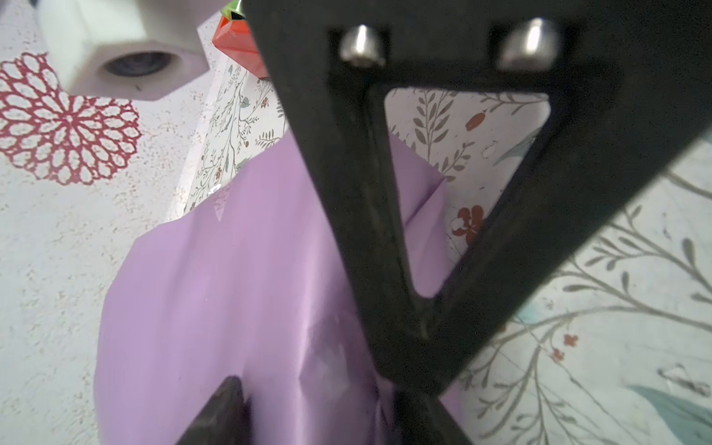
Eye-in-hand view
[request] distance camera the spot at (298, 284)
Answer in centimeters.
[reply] approx. 8.5 cm
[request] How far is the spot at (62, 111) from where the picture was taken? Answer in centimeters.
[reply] approx. 38.8 cm
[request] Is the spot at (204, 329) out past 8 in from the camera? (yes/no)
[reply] no
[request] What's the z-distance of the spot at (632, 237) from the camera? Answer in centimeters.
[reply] approx. 10.7 cm
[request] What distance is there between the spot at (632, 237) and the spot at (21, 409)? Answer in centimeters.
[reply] approx. 58.4 cm
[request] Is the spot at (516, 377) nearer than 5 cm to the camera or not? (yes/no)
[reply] no
